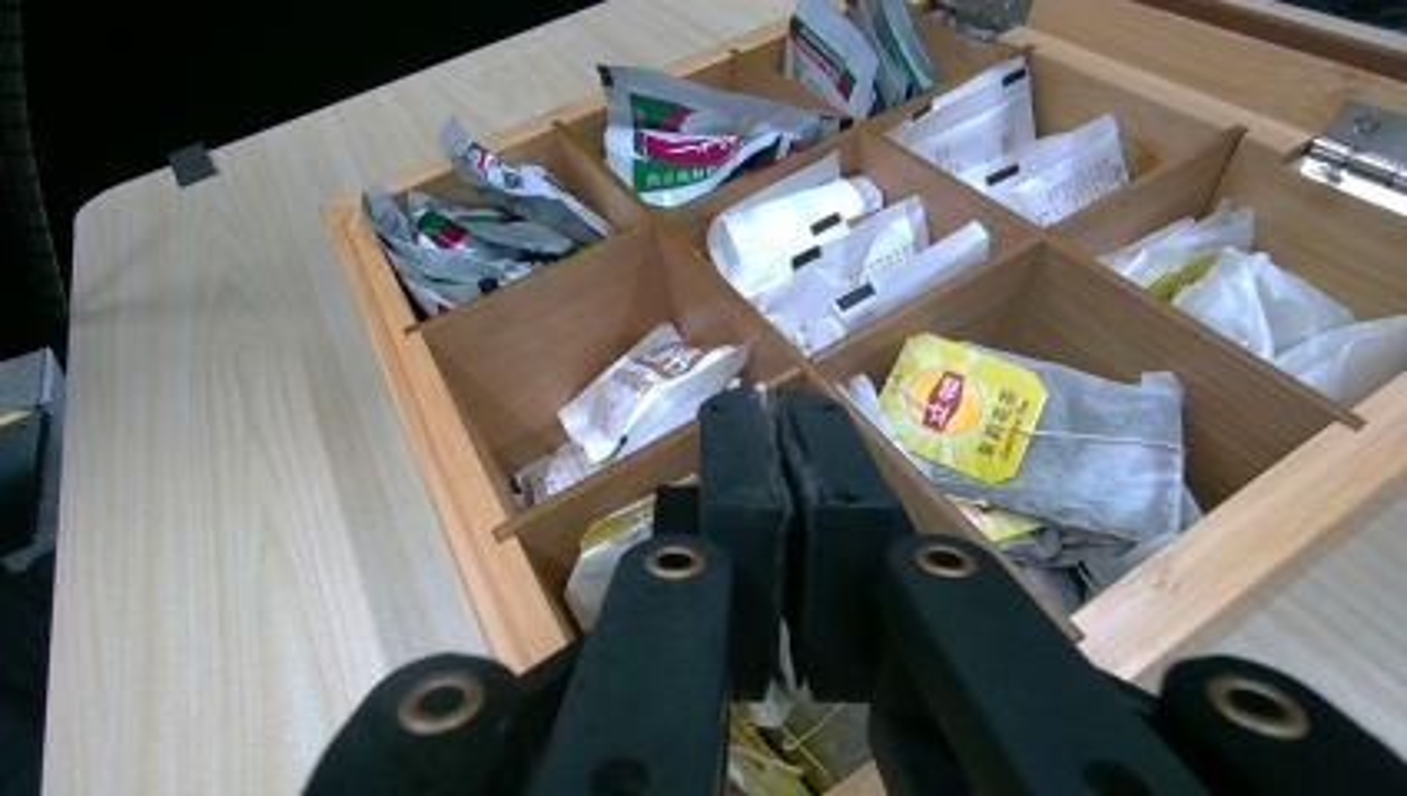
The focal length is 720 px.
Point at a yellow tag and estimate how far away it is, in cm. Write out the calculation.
Pixel: (960, 399)
Opposite edges: (887, 378), (1026, 433)
Span in pixels = sqrt((1026 - 887)**2 + (433 - 378)**2) = 149 px
True span ~ 3.1 cm
Distance from the camera = focal length * true span / span in pixels = 720 * 3.1 / 149 = 15.0 cm
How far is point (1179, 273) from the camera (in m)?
0.17
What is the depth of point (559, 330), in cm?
20.1
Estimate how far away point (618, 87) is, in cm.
23.2
